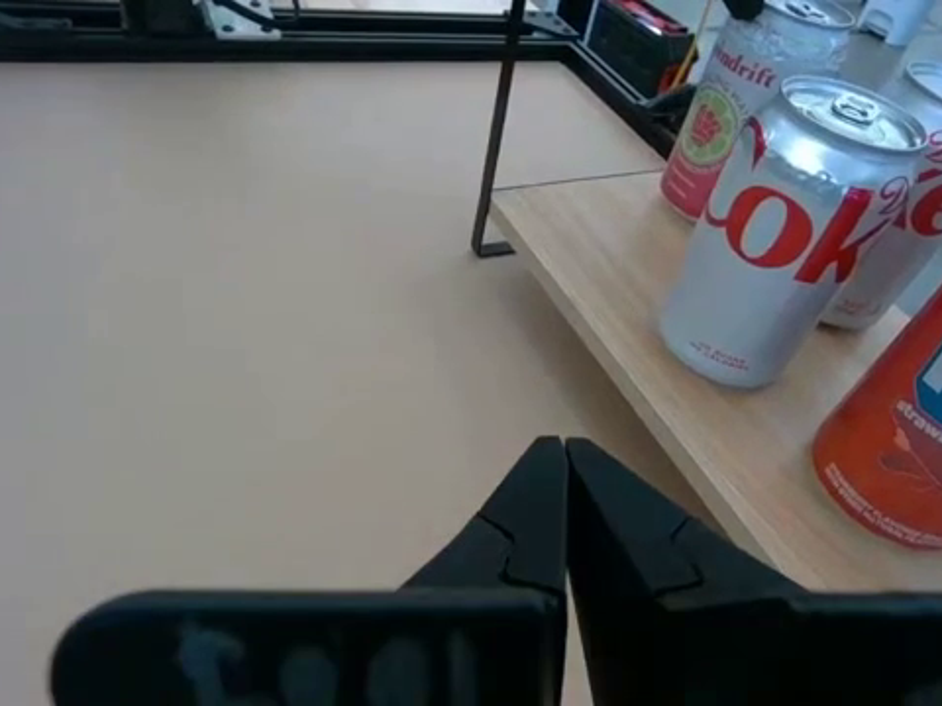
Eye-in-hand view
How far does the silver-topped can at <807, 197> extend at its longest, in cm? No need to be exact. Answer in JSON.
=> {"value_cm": 13}
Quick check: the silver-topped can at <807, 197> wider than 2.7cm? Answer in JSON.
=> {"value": true}
